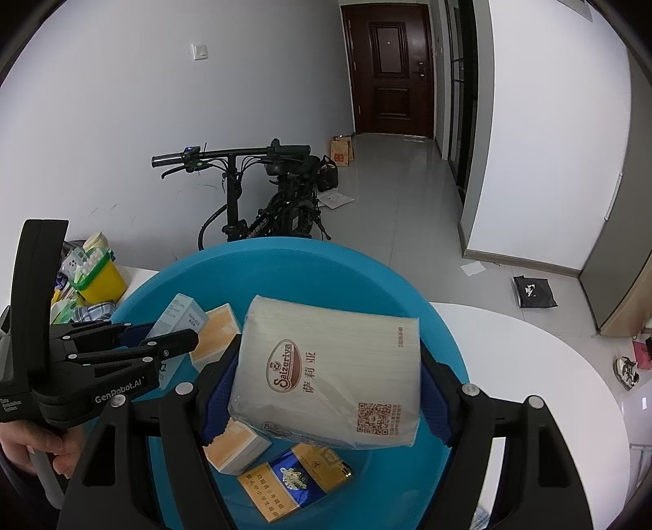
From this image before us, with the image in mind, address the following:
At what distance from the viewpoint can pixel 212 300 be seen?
0.276 meters

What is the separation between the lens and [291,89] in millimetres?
1541

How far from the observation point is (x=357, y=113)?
324.1cm

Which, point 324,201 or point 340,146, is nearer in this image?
point 324,201

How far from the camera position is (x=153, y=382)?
4.19 inches

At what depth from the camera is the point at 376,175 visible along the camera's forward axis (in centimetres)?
227.5

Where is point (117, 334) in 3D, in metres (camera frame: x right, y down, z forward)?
(-0.169, 0.050, 0.148)

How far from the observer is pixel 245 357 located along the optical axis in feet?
0.317

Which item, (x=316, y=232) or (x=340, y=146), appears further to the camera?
(x=340, y=146)

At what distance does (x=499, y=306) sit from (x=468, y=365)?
1147mm

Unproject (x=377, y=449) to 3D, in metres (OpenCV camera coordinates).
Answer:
(0.045, 0.150, 0.171)

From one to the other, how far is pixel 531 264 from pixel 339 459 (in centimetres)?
168.8

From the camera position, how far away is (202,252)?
27.1cm

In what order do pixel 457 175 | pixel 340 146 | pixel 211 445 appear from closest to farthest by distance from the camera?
1. pixel 211 445
2. pixel 457 175
3. pixel 340 146

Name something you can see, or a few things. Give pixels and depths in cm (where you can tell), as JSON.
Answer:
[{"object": "big blue basin", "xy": [439, 325], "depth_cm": 16.8}, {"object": "gold-and-blue cigarette pack", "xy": [293, 481], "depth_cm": 15.0}, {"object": "white tissue pack", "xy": [338, 366], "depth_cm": 9.4}, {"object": "green lid", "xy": [84, 283]}, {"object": "white table", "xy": [530, 366], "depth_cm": 20.8}]

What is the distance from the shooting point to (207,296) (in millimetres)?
273

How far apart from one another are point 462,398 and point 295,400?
2.40 inches

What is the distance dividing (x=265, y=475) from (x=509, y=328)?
1.039 feet
